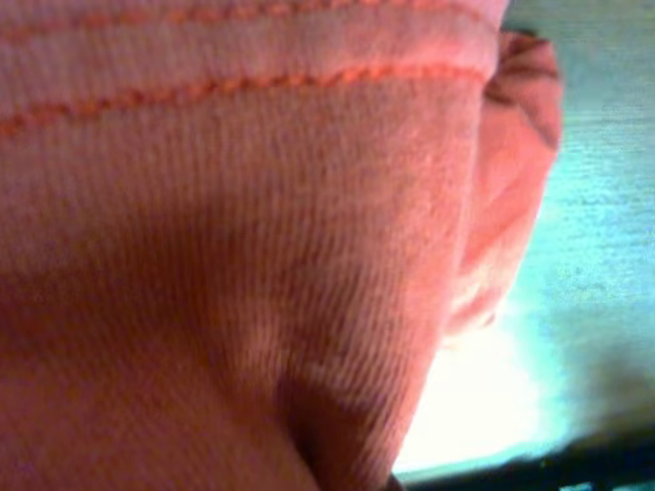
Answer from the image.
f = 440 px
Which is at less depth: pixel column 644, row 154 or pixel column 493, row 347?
pixel column 644, row 154
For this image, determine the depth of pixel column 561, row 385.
295 mm
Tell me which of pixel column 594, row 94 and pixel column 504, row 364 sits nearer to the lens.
pixel column 594, row 94
